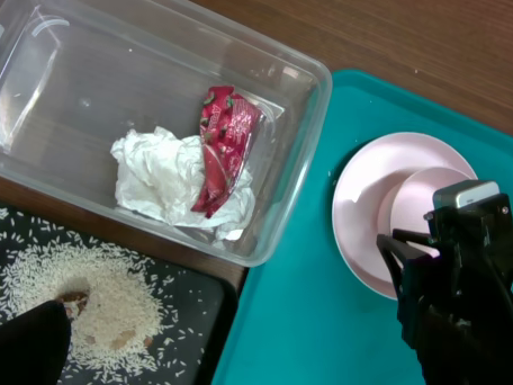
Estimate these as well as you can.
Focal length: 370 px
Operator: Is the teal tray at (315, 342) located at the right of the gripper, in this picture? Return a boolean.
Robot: True
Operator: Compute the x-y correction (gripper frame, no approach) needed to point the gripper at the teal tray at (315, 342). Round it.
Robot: Right by 8 centimetres and down by 25 centimetres.
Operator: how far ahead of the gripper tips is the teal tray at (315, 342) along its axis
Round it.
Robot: Roughly 21 centimetres.
